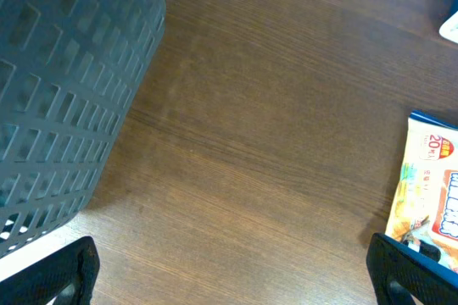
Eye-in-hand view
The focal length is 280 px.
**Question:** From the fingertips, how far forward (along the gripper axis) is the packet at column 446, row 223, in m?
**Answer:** 0.209 m.

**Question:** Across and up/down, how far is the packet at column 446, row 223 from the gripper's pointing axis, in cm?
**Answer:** 27.7 cm right, then 16.6 cm down.

